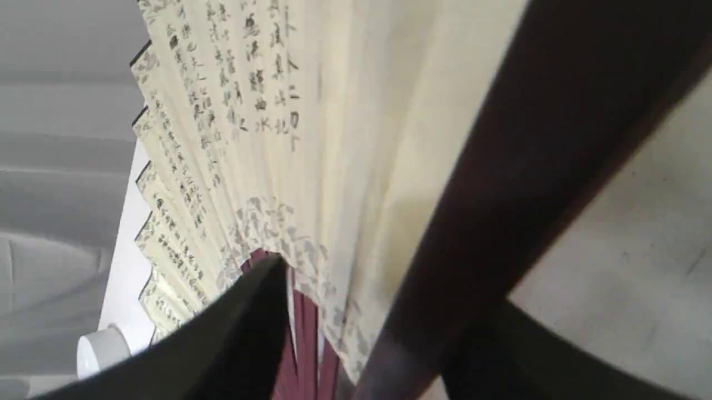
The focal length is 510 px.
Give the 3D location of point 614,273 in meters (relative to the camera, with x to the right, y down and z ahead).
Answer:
(0.064, 0.026, 0.128)

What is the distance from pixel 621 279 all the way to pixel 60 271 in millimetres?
1736

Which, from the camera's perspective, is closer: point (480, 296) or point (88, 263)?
point (480, 296)

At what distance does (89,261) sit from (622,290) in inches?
67.38

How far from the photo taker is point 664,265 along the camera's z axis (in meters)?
0.119

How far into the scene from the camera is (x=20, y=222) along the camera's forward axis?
4.376ft

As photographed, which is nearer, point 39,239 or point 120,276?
point 120,276

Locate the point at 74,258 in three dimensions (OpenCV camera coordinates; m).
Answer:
(-0.854, 0.261, 1.523)

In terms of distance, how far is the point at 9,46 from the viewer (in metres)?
1.003

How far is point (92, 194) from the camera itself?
1.367 meters

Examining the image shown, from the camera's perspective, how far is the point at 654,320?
0.408ft

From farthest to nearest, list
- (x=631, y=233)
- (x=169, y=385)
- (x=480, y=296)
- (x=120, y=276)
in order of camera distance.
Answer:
(x=120, y=276)
(x=631, y=233)
(x=480, y=296)
(x=169, y=385)

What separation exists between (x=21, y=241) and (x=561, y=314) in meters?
1.583

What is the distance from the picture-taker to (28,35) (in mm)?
1010

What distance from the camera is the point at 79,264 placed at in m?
1.552

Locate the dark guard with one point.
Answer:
[528,166]

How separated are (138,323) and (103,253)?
1.204 meters

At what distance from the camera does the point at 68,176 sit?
1271 mm
